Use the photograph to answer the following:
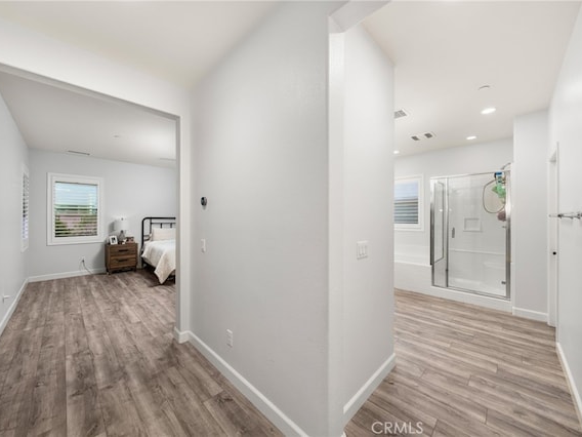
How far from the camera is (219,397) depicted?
1.78 meters

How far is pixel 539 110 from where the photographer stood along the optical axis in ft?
10.3

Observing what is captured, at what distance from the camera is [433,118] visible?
328 cm

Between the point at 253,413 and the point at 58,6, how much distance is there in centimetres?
290

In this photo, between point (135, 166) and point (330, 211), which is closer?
point (330, 211)

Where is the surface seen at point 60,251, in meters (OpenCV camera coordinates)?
(-4.74, 0.68, 5.06)

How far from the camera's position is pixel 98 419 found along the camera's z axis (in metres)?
1.57

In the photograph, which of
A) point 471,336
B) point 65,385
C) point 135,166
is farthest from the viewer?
point 135,166

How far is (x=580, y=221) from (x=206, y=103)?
292cm

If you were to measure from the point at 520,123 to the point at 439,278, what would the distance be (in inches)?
97.4

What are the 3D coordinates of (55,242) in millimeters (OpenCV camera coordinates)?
(-4789, 489, 4999)

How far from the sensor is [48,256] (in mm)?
4907

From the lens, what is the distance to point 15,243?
140 inches

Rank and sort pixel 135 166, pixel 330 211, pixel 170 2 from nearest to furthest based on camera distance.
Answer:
pixel 330 211
pixel 170 2
pixel 135 166

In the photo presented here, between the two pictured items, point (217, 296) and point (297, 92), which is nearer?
point (297, 92)

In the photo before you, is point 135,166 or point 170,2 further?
point 135,166

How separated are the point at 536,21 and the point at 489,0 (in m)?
0.46

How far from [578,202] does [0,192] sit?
5210 millimetres

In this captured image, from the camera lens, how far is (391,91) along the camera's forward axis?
84.2 inches

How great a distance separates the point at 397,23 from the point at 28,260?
6.71 m

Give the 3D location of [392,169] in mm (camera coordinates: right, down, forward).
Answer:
(853, -410, 2167)

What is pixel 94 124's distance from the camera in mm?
3523

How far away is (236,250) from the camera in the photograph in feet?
6.38
